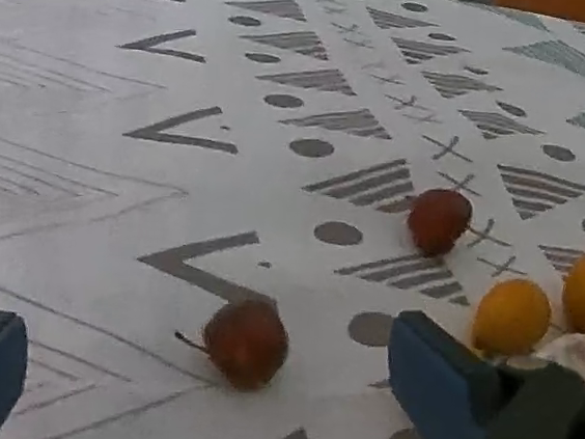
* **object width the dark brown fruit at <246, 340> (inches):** 0.8
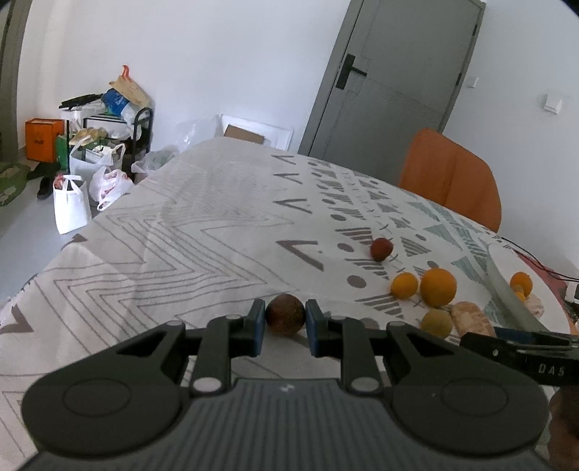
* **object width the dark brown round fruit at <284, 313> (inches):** 0.9
